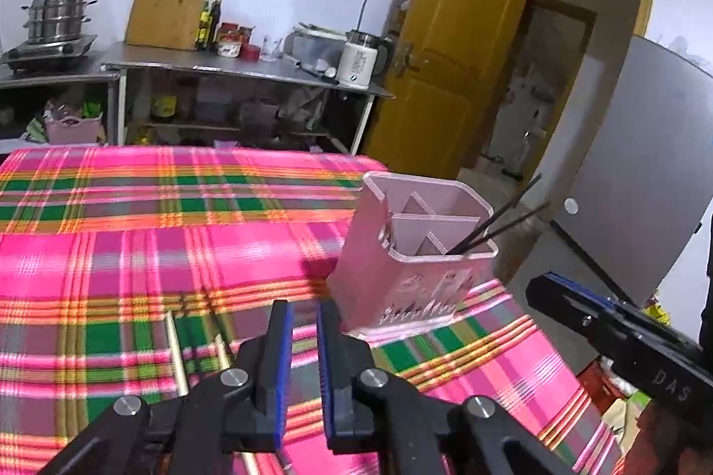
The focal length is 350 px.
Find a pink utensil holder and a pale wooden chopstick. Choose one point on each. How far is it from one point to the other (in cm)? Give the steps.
Pink utensil holder: at (394, 275), depth ≈ 29.8 cm
Pale wooden chopstick: at (253, 466), depth ≈ 21.0 cm
Gap across the image ≈ 18.0 cm
Depth gap = 29.8 − 21.0 = 8.8 cm
Distance = √(gap across the image² + depth gap²) = √(18.0² + 8.8²) = 20.0 cm
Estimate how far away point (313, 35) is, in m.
1.373
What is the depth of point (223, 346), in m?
0.295
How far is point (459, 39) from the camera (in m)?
1.493
